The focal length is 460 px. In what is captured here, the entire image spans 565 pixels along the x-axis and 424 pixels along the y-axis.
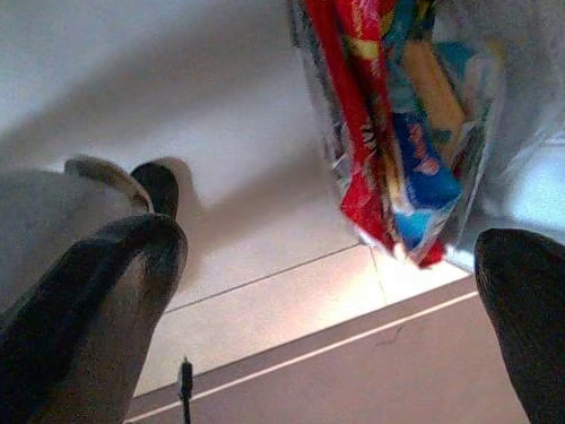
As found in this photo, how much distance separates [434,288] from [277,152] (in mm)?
441

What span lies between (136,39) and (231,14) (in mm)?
118

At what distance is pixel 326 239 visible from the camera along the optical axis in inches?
27.41

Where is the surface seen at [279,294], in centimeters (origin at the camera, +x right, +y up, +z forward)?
(-0.4, -13.3, 74.1)

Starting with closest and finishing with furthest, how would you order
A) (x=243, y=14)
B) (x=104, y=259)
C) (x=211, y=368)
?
(x=104, y=259)
(x=243, y=14)
(x=211, y=368)

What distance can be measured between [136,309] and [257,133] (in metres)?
0.53

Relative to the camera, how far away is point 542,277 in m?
0.08

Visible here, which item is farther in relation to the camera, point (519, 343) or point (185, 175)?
point (185, 175)

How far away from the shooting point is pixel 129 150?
59.6cm

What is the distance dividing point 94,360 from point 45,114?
1.915 ft

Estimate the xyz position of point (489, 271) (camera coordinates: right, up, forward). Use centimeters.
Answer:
(4.4, -1.3, 9.7)

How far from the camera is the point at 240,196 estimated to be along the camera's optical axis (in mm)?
647

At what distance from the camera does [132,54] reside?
0.56 meters

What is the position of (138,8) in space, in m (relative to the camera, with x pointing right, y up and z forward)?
(-0.169, 0.239, 0.536)

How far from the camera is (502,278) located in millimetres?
92

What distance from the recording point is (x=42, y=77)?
0.55 m

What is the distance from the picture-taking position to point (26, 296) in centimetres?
6.6

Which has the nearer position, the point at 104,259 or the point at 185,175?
the point at 104,259

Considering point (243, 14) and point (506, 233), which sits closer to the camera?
point (506, 233)

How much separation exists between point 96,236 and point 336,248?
2.084ft

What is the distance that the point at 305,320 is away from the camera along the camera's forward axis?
0.77 meters

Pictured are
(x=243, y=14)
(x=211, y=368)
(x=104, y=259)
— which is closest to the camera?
(x=104, y=259)
